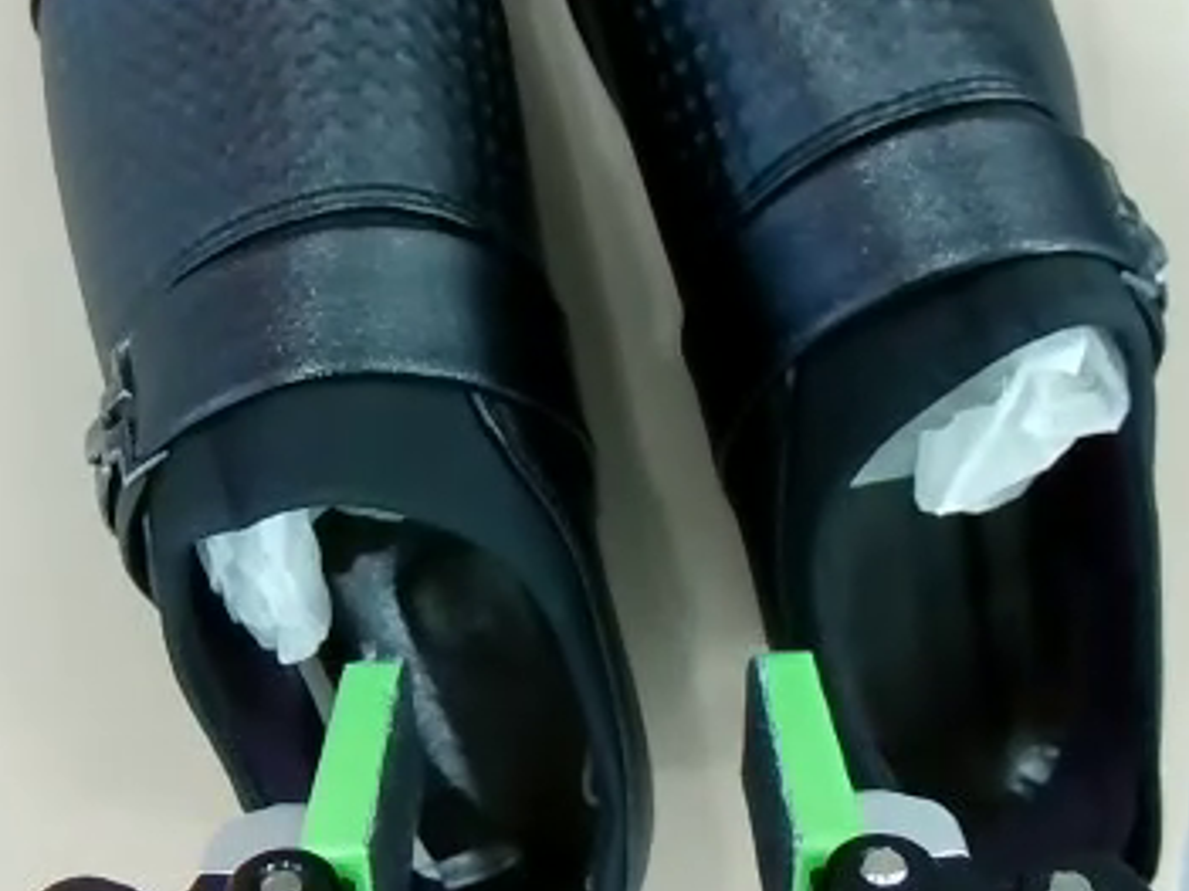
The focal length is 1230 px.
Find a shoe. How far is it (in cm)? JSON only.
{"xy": [337, 438], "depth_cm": 15.1}
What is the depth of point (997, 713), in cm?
20.8
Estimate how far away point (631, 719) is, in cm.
19.2
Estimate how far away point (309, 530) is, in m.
0.188
